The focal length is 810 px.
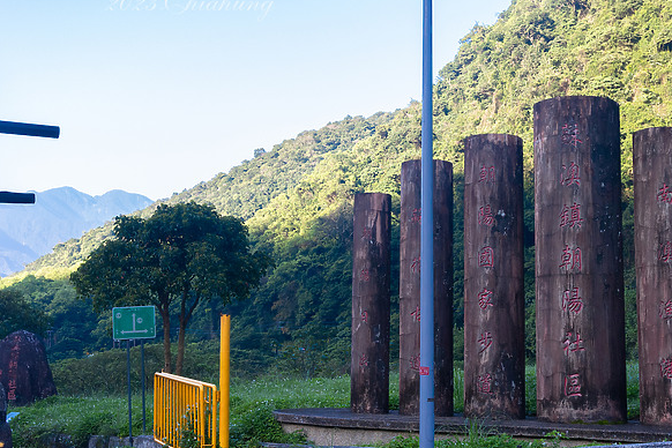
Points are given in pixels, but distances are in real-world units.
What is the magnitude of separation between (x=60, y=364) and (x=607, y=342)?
35.2 metres

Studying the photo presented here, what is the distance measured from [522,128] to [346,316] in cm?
1747

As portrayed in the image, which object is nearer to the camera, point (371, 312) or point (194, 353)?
point (371, 312)

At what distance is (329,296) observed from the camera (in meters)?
51.5

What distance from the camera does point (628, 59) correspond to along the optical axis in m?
54.2

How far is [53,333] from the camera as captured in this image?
58.6 metres

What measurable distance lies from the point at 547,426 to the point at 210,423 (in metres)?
4.39

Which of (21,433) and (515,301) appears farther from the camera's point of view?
(21,433)

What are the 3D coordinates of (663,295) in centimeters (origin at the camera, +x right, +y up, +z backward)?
(424, -92, -1038)

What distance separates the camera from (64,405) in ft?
71.8

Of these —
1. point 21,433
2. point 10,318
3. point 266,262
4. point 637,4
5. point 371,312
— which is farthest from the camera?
point 637,4

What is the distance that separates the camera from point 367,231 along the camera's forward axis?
13.8m

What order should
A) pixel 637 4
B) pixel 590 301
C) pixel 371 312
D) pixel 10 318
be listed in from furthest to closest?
1. pixel 637 4
2. pixel 10 318
3. pixel 371 312
4. pixel 590 301

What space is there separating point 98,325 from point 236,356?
444 inches

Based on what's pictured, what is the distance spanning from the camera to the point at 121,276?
27372 millimetres

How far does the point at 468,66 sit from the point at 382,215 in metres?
62.8

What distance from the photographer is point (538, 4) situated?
70.2 metres

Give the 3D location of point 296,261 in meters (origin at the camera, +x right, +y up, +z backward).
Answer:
(-2.75, -2.60, -56.75)

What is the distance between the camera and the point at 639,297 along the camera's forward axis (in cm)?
1067

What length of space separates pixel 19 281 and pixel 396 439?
7099cm

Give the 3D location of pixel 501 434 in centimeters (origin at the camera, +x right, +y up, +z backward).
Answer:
(207, -263, -1009)

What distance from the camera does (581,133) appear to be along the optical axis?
11098mm

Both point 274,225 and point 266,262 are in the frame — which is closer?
point 266,262
